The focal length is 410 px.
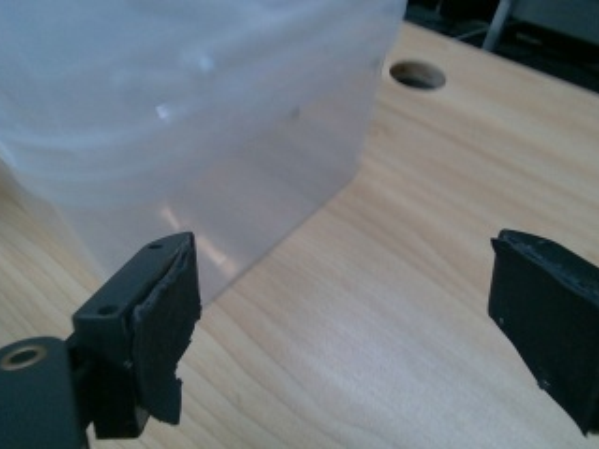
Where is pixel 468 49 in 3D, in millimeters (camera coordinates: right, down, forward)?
(164, -169, 387)

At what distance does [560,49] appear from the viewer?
170.1cm

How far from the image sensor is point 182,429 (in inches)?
6.57

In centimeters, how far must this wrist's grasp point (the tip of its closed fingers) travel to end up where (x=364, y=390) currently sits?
9.5

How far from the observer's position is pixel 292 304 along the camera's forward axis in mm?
203

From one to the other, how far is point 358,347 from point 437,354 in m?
0.037

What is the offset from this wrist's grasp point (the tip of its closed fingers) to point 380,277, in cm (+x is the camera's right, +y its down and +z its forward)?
(3.1, 2.2, 10.2)

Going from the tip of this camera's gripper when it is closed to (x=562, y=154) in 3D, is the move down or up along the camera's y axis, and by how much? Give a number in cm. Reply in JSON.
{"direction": "up", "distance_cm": 5.8}

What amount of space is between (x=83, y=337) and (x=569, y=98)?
15.88 inches

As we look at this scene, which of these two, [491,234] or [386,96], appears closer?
[491,234]

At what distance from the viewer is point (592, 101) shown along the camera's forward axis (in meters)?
0.338

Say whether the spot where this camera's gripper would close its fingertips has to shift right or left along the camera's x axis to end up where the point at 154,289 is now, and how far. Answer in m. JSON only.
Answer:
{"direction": "left", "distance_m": 0.038}

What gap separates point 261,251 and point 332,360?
7.0cm

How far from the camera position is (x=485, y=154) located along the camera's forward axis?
0.938ft

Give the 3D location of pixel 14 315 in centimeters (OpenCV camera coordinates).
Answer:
(-13.4, 4.3, 19.4)

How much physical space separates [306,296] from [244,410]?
6.0 cm

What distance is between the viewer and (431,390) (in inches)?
7.05

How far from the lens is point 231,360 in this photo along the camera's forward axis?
18.5 cm

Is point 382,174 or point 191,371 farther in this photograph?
point 382,174

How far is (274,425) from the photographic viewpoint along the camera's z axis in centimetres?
16.9

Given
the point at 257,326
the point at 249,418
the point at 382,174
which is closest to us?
the point at 249,418

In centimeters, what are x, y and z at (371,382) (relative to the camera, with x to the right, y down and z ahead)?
(3.2, 7.0, 18.0)

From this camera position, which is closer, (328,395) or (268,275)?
(328,395)

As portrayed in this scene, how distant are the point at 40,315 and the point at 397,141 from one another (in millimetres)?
239

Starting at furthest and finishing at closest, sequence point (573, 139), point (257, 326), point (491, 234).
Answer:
point (573, 139) > point (491, 234) > point (257, 326)

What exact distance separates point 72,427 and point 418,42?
420 millimetres

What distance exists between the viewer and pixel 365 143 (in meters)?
0.288
